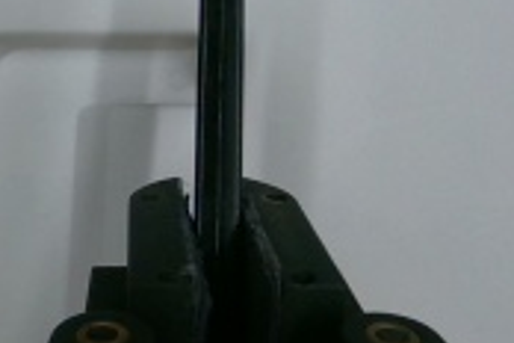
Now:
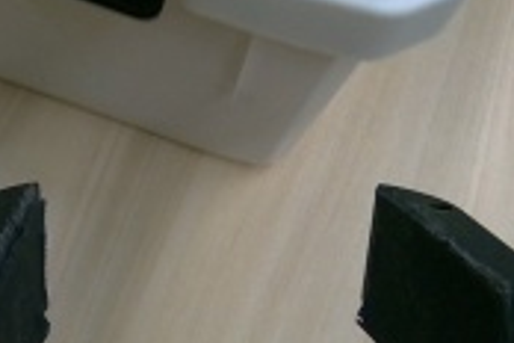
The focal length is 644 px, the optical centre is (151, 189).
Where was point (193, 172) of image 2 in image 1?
out of view
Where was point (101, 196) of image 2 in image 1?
out of view
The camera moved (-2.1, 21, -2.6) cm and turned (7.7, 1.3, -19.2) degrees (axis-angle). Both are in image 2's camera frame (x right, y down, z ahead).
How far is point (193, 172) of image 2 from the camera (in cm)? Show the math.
In image 1: out of view, so can't triangulate
Estimated depth ≈ 25.4 cm
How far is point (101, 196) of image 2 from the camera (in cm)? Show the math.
In image 1: out of view, so can't triangulate
Estimated depth ≈ 25.0 cm
